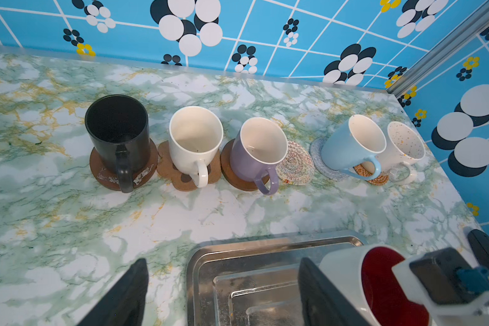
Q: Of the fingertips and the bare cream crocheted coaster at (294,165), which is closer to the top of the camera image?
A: The bare cream crocheted coaster at (294,165).
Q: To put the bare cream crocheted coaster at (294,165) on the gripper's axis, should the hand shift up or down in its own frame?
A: Down.
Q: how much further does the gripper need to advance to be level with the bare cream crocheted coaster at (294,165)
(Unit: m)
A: Approximately 0.336 meters.
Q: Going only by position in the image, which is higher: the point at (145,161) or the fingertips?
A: The point at (145,161).
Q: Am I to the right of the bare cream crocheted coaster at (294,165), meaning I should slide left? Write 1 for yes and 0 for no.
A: 0
